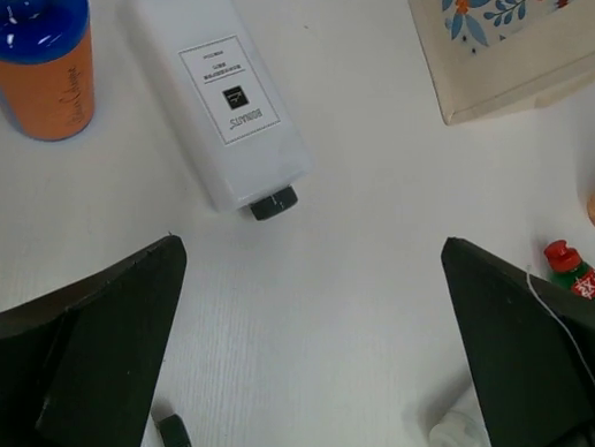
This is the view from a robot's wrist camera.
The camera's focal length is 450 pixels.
Question: How far is it from the fingertips to the orange-and-blue bottle at column 27, row 43? Round it. Write numbers in words.
Answer: fifteen centimetres

Question: Please estimate the fingertips' distance from the canvas bag at column 527, row 14. Round it. Write numbers in words.
Answer: thirty-three centimetres

